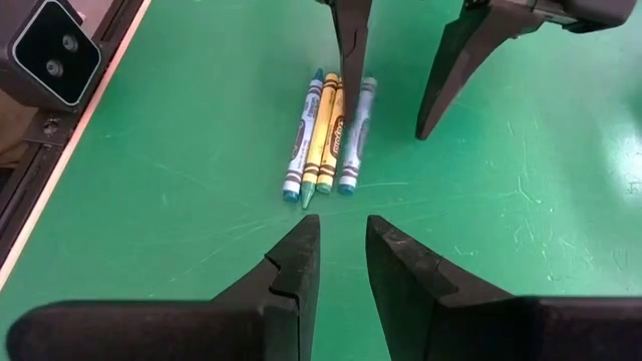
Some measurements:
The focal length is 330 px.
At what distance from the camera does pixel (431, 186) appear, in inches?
7.5 in
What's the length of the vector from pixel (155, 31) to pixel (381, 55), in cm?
15.7 cm
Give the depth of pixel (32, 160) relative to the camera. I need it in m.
0.179 m
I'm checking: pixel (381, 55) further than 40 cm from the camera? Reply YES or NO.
NO
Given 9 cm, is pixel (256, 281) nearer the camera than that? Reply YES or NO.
YES
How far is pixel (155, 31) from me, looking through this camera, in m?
0.223 m
